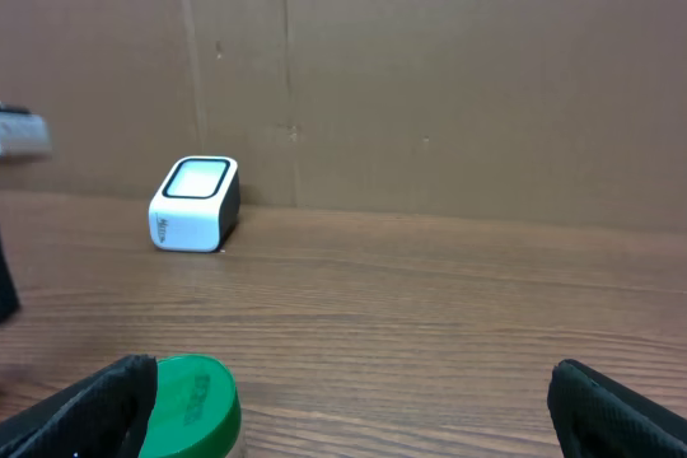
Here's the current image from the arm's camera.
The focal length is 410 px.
How far should the hand move laterally to line up with the green lid (centimeters)?

left: 6.8 cm

Depth of the green lid from the viewer (centimeters)?

approximately 17.6 cm

